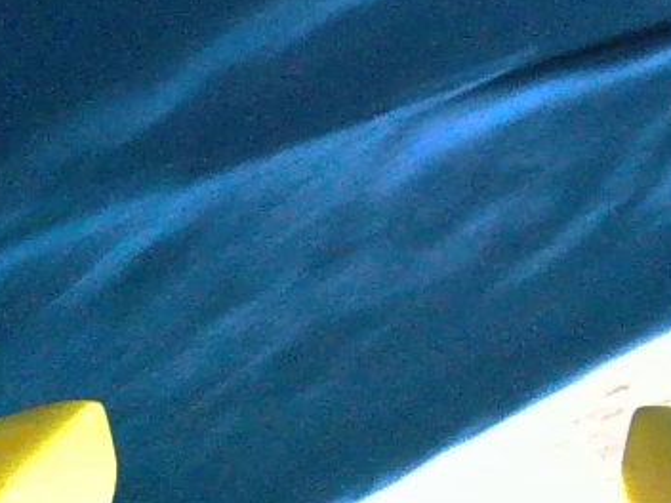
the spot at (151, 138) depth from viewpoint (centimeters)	14.3
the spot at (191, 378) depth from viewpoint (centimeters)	16.7
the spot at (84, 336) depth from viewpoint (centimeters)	15.2
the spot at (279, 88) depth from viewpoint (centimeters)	15.2
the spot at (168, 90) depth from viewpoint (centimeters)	14.1
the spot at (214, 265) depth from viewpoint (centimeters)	16.1
